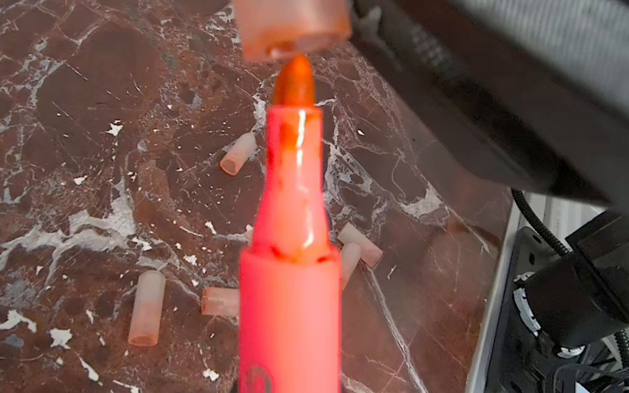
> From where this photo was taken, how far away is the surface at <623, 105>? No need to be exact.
5 centimeters
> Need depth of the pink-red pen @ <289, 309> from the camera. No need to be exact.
6 centimeters
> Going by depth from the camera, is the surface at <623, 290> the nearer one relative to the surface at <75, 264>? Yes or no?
No
